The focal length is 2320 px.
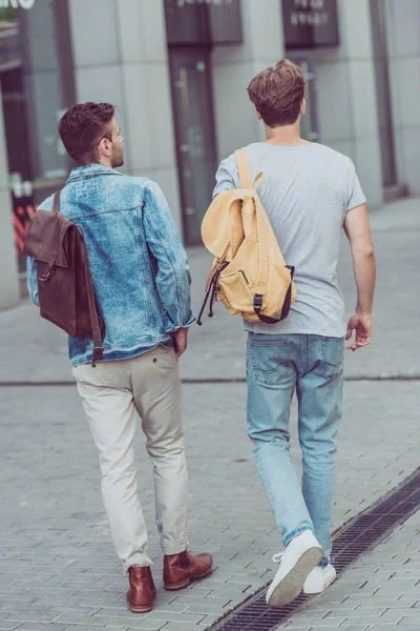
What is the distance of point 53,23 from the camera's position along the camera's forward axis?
90.2 feet

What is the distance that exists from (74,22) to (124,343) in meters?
20.2

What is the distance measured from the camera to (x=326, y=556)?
8.20 metres

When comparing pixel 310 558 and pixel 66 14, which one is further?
pixel 66 14

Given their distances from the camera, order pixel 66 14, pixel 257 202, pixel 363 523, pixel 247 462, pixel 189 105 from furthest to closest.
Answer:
pixel 189 105, pixel 66 14, pixel 247 462, pixel 363 523, pixel 257 202

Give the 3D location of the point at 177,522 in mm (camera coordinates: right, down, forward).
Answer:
(-116, 746, 8396)

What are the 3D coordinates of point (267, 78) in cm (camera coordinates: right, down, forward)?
(19, -78, 762)

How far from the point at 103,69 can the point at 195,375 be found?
40.2 feet

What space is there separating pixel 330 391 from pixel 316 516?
1.49 feet

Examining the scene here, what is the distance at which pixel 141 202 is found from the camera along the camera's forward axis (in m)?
7.97

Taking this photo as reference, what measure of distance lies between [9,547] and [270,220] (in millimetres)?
2695

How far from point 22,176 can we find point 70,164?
4.91 feet

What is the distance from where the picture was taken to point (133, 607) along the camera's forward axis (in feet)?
26.8

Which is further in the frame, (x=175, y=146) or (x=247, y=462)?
(x=175, y=146)

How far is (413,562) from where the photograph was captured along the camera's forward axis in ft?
28.1

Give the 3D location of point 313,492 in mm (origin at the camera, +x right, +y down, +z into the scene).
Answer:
(362, 619, 8117)

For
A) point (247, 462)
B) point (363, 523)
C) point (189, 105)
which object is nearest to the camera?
point (363, 523)

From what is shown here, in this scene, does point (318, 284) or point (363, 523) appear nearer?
point (318, 284)

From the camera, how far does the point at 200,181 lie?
33463 mm

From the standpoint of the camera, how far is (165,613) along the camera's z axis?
318 inches

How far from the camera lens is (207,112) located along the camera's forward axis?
3380 cm

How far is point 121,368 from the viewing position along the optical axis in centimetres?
806

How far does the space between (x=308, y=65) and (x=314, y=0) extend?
1316 millimetres
